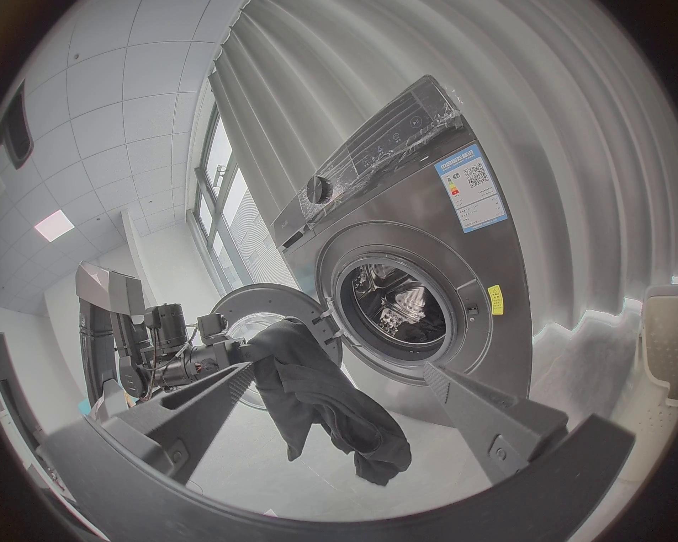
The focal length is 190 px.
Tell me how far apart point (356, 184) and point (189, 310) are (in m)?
4.078

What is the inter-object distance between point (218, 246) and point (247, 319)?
129.78 inches

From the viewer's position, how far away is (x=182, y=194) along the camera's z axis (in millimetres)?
2534

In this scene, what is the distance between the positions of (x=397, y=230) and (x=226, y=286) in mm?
3933

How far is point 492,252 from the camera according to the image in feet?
0.720

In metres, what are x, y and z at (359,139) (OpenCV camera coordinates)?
(0.035, -0.228, 0.278)

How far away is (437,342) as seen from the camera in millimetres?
419

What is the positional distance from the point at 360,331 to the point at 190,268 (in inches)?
159.52

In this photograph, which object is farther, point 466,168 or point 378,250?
point 378,250

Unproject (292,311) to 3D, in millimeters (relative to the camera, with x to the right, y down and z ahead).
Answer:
(-135, 117, 519)

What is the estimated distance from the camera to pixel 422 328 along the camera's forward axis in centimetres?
51.8

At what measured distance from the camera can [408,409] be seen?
51.5 centimetres

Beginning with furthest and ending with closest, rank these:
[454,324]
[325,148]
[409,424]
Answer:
[325,148] > [409,424] > [454,324]

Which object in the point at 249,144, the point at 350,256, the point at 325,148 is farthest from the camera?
the point at 249,144

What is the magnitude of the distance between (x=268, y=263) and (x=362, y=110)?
1.869 metres

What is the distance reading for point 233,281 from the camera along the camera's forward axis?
3.249m

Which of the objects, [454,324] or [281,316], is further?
[281,316]

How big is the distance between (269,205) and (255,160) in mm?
324

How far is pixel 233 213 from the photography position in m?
2.206

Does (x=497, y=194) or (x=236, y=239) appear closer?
(x=497, y=194)

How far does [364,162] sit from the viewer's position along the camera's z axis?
0.285 meters

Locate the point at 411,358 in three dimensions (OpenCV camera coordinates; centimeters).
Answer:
(19.2, 23.1, 44.3)

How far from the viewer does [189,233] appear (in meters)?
3.243
